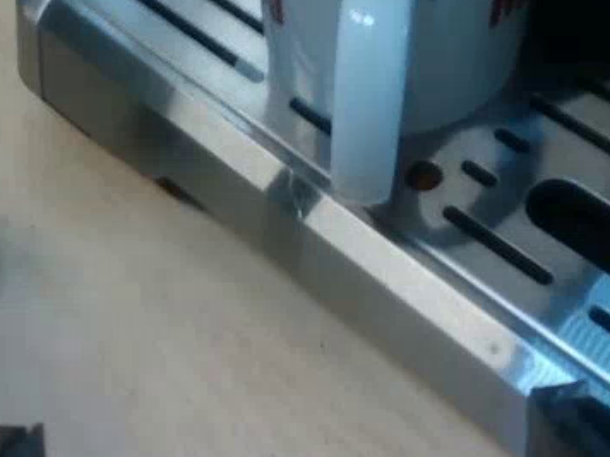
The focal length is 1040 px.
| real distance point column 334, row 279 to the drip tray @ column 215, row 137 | 59 millimeters |
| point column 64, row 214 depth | 380 millimeters |
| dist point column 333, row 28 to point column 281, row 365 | 117 millimeters |
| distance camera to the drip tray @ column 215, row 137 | 332 millimeters |
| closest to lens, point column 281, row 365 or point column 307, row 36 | Point column 307, row 36 |
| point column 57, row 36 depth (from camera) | 360 millimeters |
